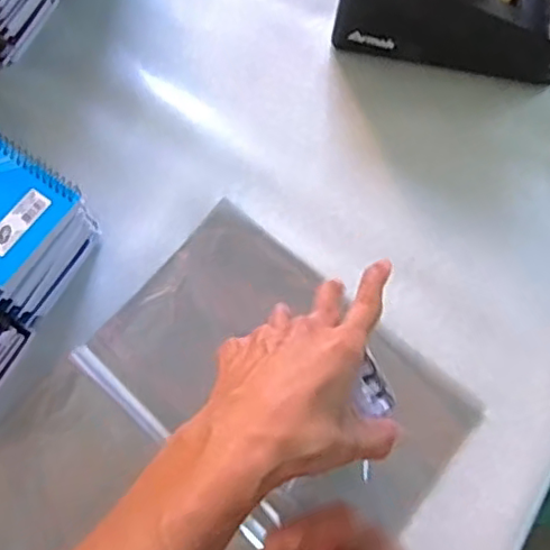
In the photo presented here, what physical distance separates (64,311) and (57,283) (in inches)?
0.98

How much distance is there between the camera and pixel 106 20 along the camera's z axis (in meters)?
0.60

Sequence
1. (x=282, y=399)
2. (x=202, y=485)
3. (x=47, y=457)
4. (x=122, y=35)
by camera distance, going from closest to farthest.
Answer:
(x=202, y=485)
(x=282, y=399)
(x=47, y=457)
(x=122, y=35)

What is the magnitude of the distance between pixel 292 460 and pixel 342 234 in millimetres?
275

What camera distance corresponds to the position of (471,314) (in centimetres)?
54.0

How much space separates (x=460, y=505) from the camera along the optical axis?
500mm

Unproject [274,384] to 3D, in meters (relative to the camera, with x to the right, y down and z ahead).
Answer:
(-0.001, 0.050, 0.316)

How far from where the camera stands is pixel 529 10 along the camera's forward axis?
0.55 metres

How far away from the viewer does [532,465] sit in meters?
0.51

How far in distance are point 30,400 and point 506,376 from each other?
0.36 m

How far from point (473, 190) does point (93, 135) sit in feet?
1.09

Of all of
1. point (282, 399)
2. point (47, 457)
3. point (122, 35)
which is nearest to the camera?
point (282, 399)

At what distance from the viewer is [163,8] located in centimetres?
60.9

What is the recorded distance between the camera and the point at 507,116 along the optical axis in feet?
1.92

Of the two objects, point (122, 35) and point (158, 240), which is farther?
point (122, 35)

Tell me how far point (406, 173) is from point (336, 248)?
0.10 metres

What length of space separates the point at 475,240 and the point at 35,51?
1.425ft

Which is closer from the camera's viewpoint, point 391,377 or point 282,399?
point 282,399

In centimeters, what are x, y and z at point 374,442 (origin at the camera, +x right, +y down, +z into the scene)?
(5.0, 8.5, 35.5)

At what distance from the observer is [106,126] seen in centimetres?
56.3

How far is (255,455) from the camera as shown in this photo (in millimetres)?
292

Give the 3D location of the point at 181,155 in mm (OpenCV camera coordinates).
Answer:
(-83, -105, 560)

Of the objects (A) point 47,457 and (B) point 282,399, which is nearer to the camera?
(B) point 282,399
